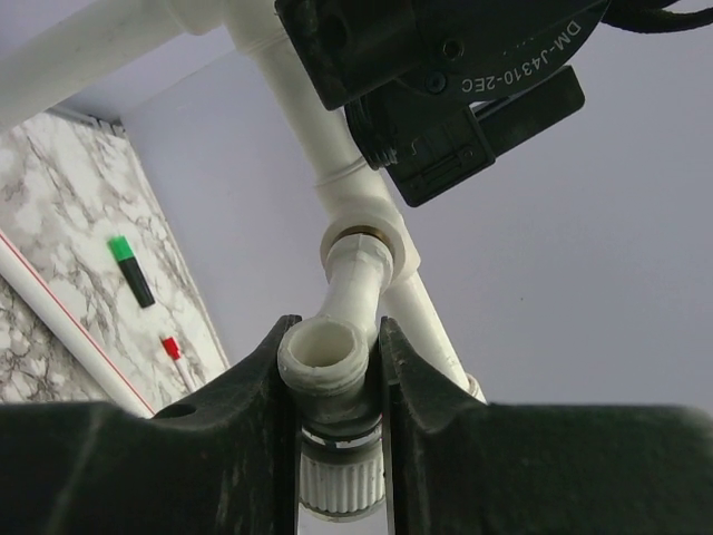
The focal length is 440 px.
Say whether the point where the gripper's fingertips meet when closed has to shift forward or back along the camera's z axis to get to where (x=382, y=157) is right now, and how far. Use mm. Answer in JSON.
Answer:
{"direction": "forward", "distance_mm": 53}

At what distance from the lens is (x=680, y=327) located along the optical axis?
0.625m

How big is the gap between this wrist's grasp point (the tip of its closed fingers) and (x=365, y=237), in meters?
0.047

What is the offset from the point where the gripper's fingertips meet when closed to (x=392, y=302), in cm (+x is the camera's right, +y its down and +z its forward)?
(2.3, -0.3, 7.9)

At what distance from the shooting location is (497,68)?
0.319ft

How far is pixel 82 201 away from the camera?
0.584 meters

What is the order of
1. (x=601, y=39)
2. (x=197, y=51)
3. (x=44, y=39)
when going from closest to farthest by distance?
(x=44, y=39) < (x=601, y=39) < (x=197, y=51)

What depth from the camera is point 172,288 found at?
0.698 metres

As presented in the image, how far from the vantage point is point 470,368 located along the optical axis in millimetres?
690

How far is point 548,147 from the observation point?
2.110ft

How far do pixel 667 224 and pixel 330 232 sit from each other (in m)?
0.632

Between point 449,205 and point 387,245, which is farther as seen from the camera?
point 449,205

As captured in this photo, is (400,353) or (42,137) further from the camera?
(42,137)

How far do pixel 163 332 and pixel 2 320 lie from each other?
22.7cm

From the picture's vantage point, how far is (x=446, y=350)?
0.241 metres

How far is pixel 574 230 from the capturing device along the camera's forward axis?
645 mm

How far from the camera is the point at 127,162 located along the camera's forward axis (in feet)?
2.363

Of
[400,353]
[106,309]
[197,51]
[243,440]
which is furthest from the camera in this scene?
[197,51]

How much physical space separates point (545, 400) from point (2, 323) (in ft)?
2.286

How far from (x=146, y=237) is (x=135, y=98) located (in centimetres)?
25.3

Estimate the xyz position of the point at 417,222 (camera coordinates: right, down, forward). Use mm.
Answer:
(90, -76, 691)

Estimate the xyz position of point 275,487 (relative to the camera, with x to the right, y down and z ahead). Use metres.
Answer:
(-0.017, 0.044, 0.088)

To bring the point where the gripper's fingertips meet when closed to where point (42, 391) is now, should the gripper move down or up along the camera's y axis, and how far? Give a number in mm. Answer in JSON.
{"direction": "down", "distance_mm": 100}

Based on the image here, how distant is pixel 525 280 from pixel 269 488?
2.104 feet

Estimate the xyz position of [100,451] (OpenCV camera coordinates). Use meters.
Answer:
(-0.022, 0.015, 0.037)

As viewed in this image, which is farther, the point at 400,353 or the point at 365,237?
the point at 365,237

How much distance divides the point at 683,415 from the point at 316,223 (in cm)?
70.3
